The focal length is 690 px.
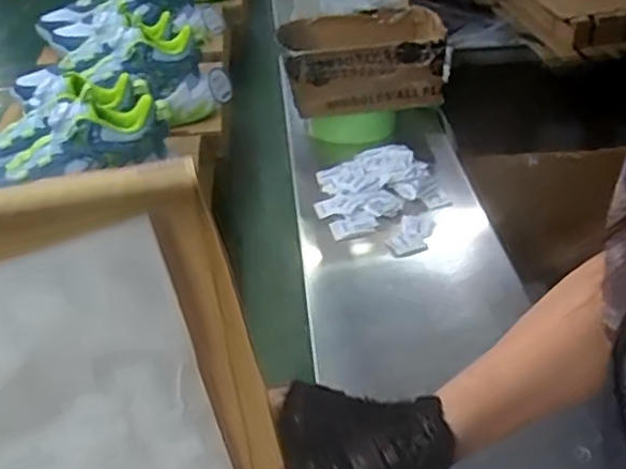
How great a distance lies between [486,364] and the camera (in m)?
0.401

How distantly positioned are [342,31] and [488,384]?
2.650ft

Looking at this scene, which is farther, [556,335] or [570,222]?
[570,222]

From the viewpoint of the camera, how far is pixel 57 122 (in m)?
0.697

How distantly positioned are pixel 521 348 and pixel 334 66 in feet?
2.142

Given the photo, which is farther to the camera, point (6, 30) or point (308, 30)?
point (6, 30)

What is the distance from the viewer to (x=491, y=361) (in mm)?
403

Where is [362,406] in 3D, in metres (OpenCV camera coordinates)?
(0.028, 0.097, 0.392)

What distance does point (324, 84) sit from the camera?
3.230ft

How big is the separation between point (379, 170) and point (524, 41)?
620 millimetres

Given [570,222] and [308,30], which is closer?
[308,30]

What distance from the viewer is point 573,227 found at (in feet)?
4.142

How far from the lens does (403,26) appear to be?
1108 mm

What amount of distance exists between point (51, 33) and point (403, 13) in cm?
57.6

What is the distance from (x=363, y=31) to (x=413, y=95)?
157 millimetres

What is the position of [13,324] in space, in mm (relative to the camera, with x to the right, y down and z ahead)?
(-136, 41, 318)

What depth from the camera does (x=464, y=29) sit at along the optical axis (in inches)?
56.95

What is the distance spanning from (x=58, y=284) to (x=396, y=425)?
7.49 inches

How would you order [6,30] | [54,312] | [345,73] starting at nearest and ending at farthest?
[54,312] → [345,73] → [6,30]

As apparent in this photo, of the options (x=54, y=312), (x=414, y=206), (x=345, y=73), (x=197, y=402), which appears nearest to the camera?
(x=54, y=312)

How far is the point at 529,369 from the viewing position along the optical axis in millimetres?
394

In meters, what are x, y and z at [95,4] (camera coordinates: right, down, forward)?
(-0.362, -0.383, 1.165)

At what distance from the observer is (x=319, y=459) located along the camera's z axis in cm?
36.6
